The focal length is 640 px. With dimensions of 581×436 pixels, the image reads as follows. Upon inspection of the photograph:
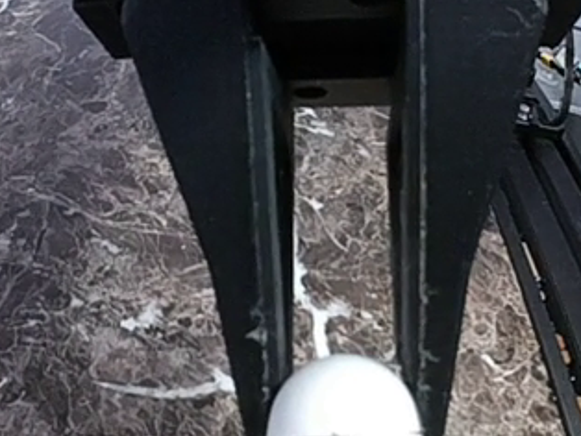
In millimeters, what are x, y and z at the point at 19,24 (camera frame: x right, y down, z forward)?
(-218, -150, 460)

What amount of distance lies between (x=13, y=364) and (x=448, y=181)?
0.624 ft

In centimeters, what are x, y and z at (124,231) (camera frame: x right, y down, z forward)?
(-7.7, 0.7, 28.8)

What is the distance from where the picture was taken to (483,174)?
0.299ft

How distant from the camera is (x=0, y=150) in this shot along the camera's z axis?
0.32 metres

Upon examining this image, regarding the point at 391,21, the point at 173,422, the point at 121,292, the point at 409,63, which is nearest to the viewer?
the point at 409,63

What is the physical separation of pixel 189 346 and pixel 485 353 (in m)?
0.12

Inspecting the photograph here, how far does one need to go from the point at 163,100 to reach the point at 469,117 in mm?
45

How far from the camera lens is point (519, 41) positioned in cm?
8.7

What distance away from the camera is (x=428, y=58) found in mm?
88

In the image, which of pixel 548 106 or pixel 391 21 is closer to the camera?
pixel 391 21

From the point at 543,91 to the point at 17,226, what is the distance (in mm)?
400

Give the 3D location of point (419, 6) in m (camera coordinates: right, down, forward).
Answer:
(0.018, -0.031, 0.087)

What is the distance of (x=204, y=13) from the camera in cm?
9.1

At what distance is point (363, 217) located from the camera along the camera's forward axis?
12.71 inches

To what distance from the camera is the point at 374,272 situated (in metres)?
0.29

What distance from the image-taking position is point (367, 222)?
32.0cm

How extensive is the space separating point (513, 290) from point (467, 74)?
0.23 m

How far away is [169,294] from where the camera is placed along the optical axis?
261mm

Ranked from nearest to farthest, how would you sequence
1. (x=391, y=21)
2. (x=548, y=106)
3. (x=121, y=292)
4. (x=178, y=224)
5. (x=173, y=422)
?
(x=391, y=21) → (x=173, y=422) → (x=121, y=292) → (x=178, y=224) → (x=548, y=106)

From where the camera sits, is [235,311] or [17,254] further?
[17,254]

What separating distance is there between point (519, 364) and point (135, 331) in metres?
0.16
